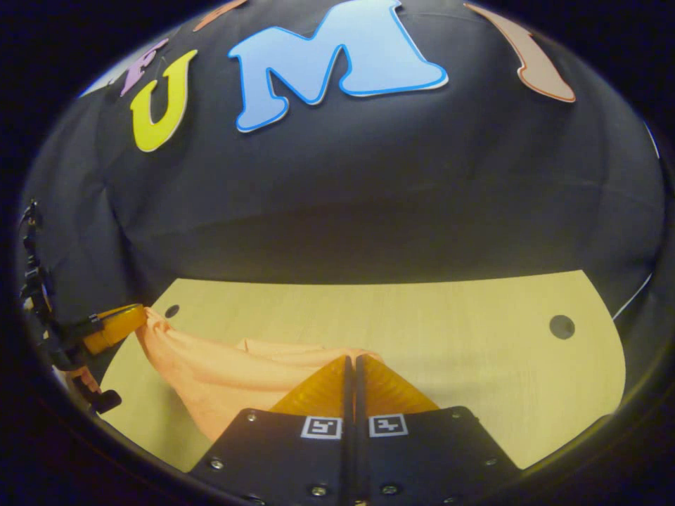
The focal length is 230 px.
| lens-to-surface at (408, 200) distance | 318 millimeters |
| lens-to-surface at (408, 244) distance | 364 millimeters |
| lens-to-surface at (210, 218) distance | 439 millimeters |
| lens-to-surface at (499, 213) distance | 286 millimeters |
| lens-to-surface at (370, 90) distance | 233 millimeters |
